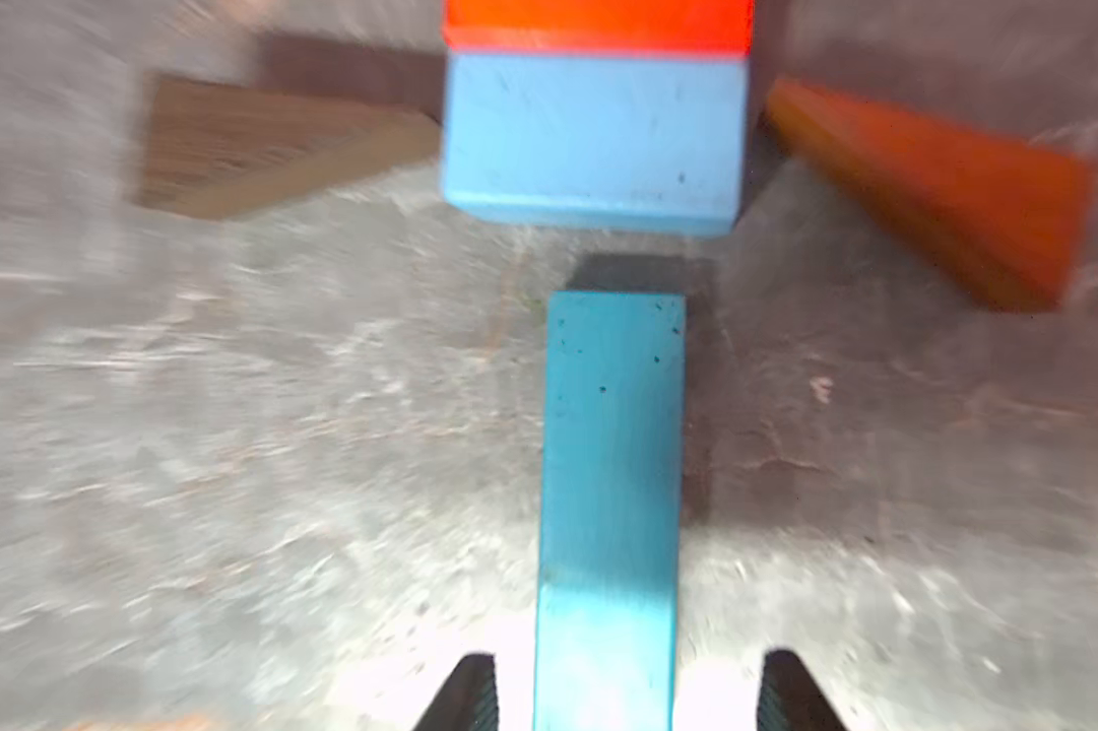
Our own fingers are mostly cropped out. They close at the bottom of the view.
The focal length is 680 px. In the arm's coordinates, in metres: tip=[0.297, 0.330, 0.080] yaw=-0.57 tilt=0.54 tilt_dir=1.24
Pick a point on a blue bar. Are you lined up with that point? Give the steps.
Blue bar: at (611, 517)
Spot straight below the gripper: (655, 586)
Error right in the picture: about -0.008 m
Error up in the picture: about 0.013 m
Picture right, in the arm's axes = (cos(yaw), sin(yaw)) = (cos(-0.57), sin(-0.57)) = (0.842, -0.540)
Picture up, in the arm's axes = (-sin(yaw), cos(yaw)) = (0.540, 0.842)
Move = error right * picture right + error up * picture up = -0.008 * (0.842, -0.540) + 0.013 * (0.540, 0.842) = (0.000, 0.015) m
Target = tip + move = (0.297, 0.330) + (0.000, 0.015) = (0.297, 0.345) m
Distance to move = sqrt(0.000^2 + 0.015^2) = 0.015 m
Lined up (within 0.02 m)? 0.015 < 0.02, so yes
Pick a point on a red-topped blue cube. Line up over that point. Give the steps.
Red-topped blue cube: at (598, 57)
Spot straight below the gripper: (655, 586)
Error right in the picture: about -0.009 m
Error up in the picture: about 0.098 m
Picture right, in the arm's axes = (cos(yaw), sin(yaw)) = (cos(-0.57), sin(-0.57)) = (0.842, -0.540)
Picture up, in the arm's axes = (-sin(yaw), cos(yaw)) = (0.540, 0.842)
Move = error right * picture right + error up * picture up = -0.009 * (0.842, -0.540) + 0.098 * (0.540, 0.842) = (0.045, 0.087) m
Target = tip + move = (0.297, 0.330) + (0.045, 0.087) = (0.342, 0.417) m
Distance to move = sqrt(0.045^2 + 0.087^2) = 0.098 m
Lined up to begin with (within 0.02 m)? 0.098 >= 0.02, so no
